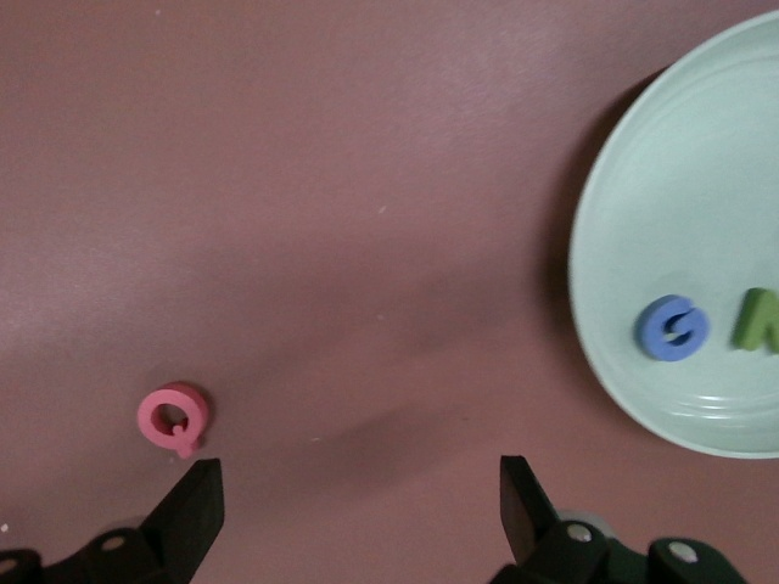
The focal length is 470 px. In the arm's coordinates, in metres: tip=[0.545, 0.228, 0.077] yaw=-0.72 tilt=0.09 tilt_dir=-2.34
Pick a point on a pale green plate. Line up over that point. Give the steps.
Pale green plate: pixel (682, 183)
Where the gripper would land: (370, 378)
Offset right in the picture: about 0.149 m
Offset up in the picture: about 0.096 m
Picture right, in the arm's axes = (cos(yaw), sin(yaw)) = (cos(-0.72), sin(-0.72)) = (0.752, -0.659)
Picture up, in the arm's axes = (-sin(yaw), cos(yaw)) = (0.659, 0.752)
Move = offset right * picture right + offset up * picture up = 0.149 * (0.752, -0.659) + 0.096 * (0.659, 0.752) = (0.175, -0.026) m
New position = tip + move = (0.545, 0.228) + (0.175, -0.026) = (0.720, 0.202) m
Length of the move = sqrt(0.175^2 + (-0.026)^2) = 0.177 m
Already lined up (within 0.02 m)? 0.177 >= 0.02, so no
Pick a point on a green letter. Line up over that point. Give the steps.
Green letter: pixel (757, 319)
Where the gripper would land: (370, 378)
Offset right in the picture: about 0.190 m
Offset up in the picture: about 0.030 m
Picture right, in the arm's axes = (cos(yaw), sin(yaw)) = (cos(-0.72), sin(-0.72)) = (0.752, -0.659)
Picture up, in the arm's axes = (-sin(yaw), cos(yaw)) = (0.659, 0.752)
Move = offset right * picture right + offset up * picture up = 0.190 * (0.752, -0.659) + 0.030 * (0.659, 0.752) = (0.163, -0.103) m
New position = tip + move = (0.545, 0.228) + (0.163, -0.103) = (0.708, 0.125) m
Length of the move = sqrt(0.163^2 + (-0.103)^2) = 0.193 m
Already lined up (within 0.02 m)? 0.193 >= 0.02, so no
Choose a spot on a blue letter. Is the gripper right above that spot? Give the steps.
Blue letter: pixel (672, 326)
Where the gripper would land: (370, 378)
Offset right in the picture: about 0.148 m
Offset up in the picture: about 0.026 m
Picture right, in the arm's axes = (cos(yaw), sin(yaw)) = (cos(-0.72), sin(-0.72)) = (0.752, -0.659)
Picture up, in the arm's axes = (-sin(yaw), cos(yaw)) = (0.659, 0.752)
Move = offset right * picture right + offset up * picture up = 0.148 * (0.752, -0.659) + 0.026 * (0.659, 0.752) = (0.128, -0.078) m
New position = tip + move = (0.545, 0.228) + (0.128, -0.078) = (0.673, 0.150) m
Length of the move = sqrt(0.128^2 + (-0.078)^2) = 0.150 m
Lined up (within 0.02 m)? 0.150 >= 0.02, so no
